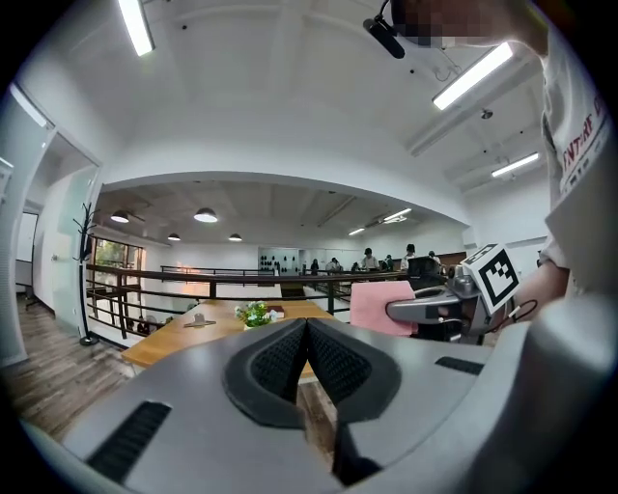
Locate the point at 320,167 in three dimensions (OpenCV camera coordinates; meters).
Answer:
(0.172, -1.005, 1.678)

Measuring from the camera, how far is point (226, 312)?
888 mm

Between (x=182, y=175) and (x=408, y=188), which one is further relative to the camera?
(x=408, y=188)

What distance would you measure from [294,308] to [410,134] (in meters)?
3.496

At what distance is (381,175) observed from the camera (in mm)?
1980

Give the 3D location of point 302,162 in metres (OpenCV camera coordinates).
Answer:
(-0.043, -1.039, 1.624)

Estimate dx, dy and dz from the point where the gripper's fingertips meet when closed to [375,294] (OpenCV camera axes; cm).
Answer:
(10.6, 2.5, 11.2)

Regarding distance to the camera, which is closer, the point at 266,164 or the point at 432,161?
the point at 266,164

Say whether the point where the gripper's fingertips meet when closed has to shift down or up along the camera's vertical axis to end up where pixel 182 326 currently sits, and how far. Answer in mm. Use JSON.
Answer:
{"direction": "down", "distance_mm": 347}

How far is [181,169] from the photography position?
48.48 inches

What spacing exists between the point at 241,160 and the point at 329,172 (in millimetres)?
1059

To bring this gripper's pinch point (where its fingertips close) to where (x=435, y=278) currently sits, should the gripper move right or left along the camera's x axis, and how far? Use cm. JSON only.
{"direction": "right", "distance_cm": 107.7}

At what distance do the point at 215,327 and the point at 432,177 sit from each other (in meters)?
4.315

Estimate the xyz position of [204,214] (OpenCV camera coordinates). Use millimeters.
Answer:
(-2090, -680, 2598)

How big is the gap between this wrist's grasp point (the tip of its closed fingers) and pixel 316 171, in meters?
1.830

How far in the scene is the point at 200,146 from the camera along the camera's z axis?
1334 mm

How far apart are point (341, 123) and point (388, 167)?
1.078 metres

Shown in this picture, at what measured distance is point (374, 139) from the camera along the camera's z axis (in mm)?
2088

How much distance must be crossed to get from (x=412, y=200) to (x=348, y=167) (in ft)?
4.224

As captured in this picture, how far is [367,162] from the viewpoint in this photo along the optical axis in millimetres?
1945

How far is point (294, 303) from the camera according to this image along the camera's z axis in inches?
49.67

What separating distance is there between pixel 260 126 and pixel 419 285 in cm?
258.7

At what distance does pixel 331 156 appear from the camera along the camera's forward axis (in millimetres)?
1769

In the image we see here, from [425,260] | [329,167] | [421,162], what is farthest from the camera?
[421,162]

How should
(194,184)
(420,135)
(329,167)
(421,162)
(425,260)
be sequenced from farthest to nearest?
1. (194,184)
2. (421,162)
3. (420,135)
4. (329,167)
5. (425,260)

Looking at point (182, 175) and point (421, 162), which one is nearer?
point (182, 175)

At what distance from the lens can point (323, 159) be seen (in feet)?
5.649
